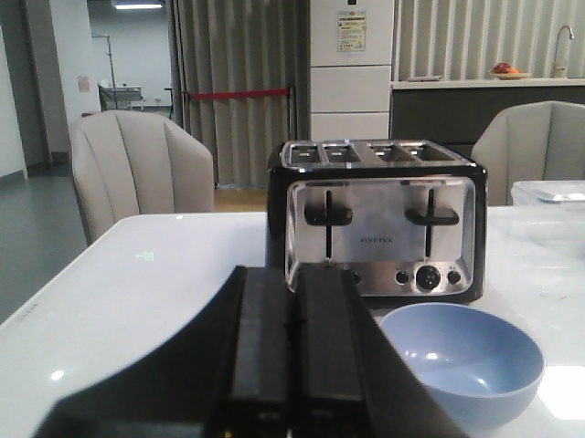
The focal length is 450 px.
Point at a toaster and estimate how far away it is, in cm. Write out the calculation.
Position in the image: (388, 212)
Endpoints: (267, 223), (484, 223)
Span in pixels = 484 - 267 = 217 px
Actual span ≈ 24.7 cm
Distance from the camera = focal length · actual span / span in pixels = 450 · 24.7 / 217 = 51.2 cm
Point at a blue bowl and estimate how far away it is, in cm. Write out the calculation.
Position in the image: (480, 367)
Endpoints: (426, 303), (520, 412)
Span in pixels = √((520 - 426)² + (412 - 303)²) = 144 px
Actual span ≈ 12.8 cm
Distance from the camera = focal length · actual span / span in pixels = 450 · 12.8 / 144 = 40.0 cm
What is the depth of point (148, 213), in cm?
156.1
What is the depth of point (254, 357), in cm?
8.2
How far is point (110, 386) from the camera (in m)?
0.068
